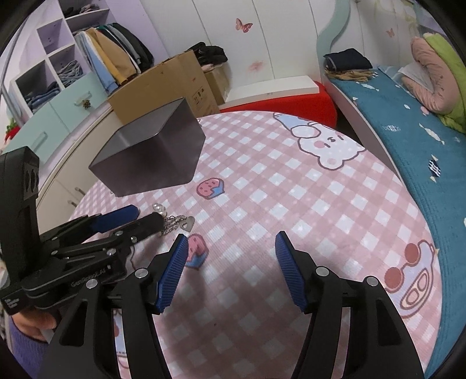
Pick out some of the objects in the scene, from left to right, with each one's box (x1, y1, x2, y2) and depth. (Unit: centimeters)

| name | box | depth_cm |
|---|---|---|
| dark gray box | [89, 98, 205, 197] | 16.1 |
| brown cardboard box | [108, 50, 219, 124] | 67.0 |
| dark folded clothing | [187, 42, 228, 66] | 92.8 |
| brown cardboard box | [205, 66, 230, 106] | 101.6 |
| red stool | [220, 82, 337, 129] | 97.4 |
| white board | [220, 76, 320, 109] | 98.2 |
| brown folded clothing | [325, 69, 373, 82] | 73.4 |

